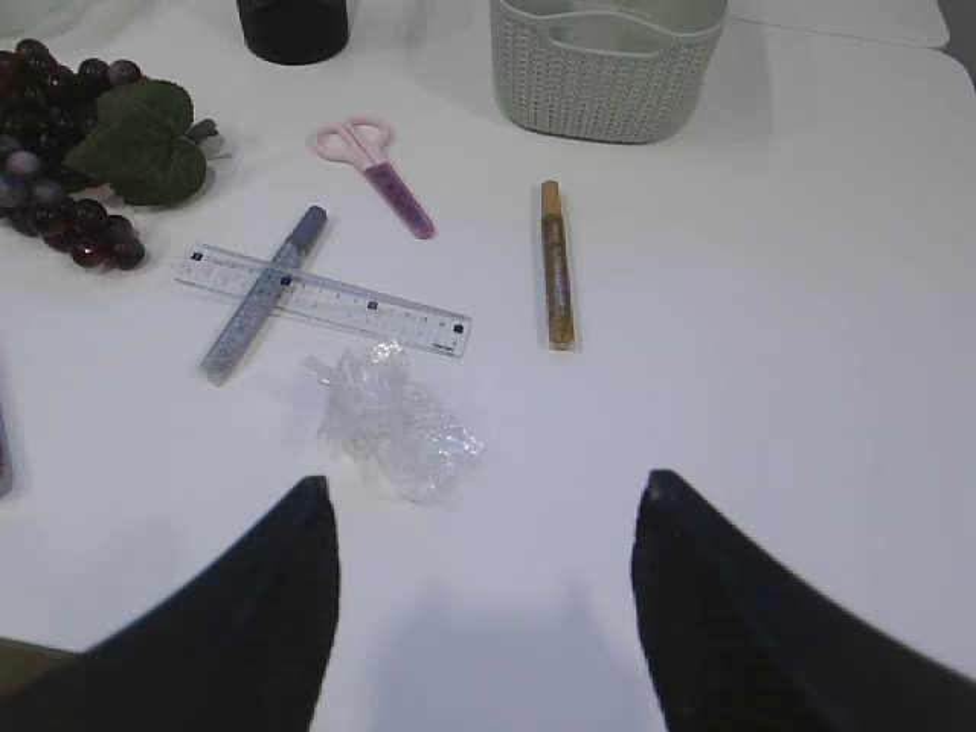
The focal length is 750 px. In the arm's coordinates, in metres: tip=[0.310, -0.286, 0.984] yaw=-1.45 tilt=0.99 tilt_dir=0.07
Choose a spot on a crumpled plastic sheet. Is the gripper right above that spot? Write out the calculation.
Crumpled plastic sheet: pixel (389, 420)
Going straight down, the gripper lands at: (431, 688)
Error right in the picture ~ -0.024 m
Error up in the picture ~ 0.126 m
Picture right, in the arm's axes = (cos(yaw), sin(yaw)) = (cos(-1.45), sin(-1.45)) = (0.121, -0.993)
Picture up, in the arm's axes = (-sin(yaw), cos(yaw)) = (0.993, 0.121)
Move = error right * picture right + error up * picture up = -0.024 * (0.121, -0.993) + 0.126 * (0.993, 0.121) = (0.122, 0.039) m
New position = tip + move = (0.310, -0.286) + (0.122, 0.039) = (0.432, -0.247) m
Length of the move = sqrt(0.122**2 + 0.039**2) = 0.128 m
Lined up (within 0.02 m)? 0.128 >= 0.02, so no
